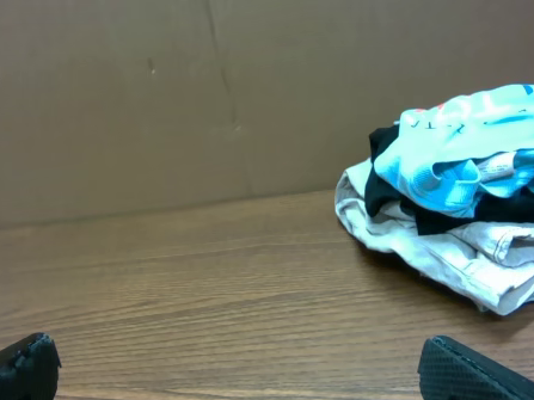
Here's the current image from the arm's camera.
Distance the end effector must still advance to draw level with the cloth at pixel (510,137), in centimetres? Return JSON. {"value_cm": 24.2}
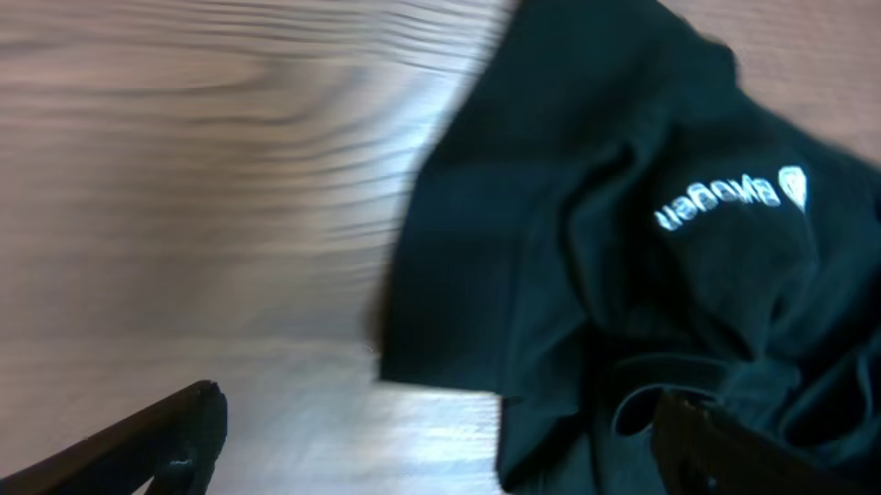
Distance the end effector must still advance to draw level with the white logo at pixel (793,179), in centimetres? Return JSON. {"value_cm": 10.2}
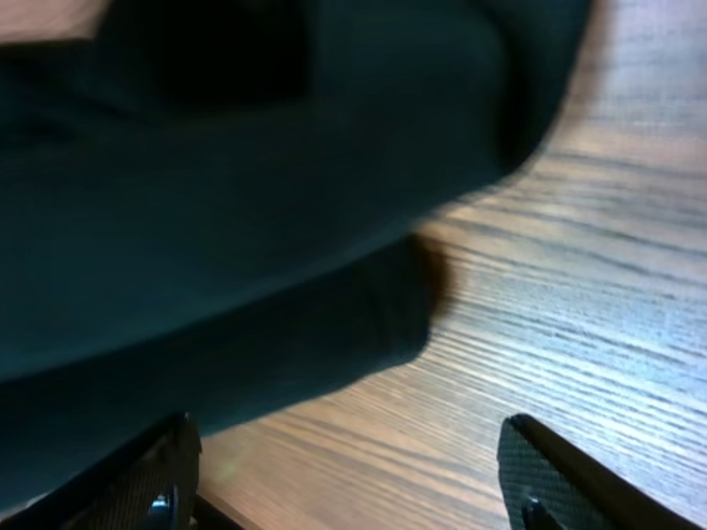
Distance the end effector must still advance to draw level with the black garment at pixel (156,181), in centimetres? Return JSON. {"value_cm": 5.9}
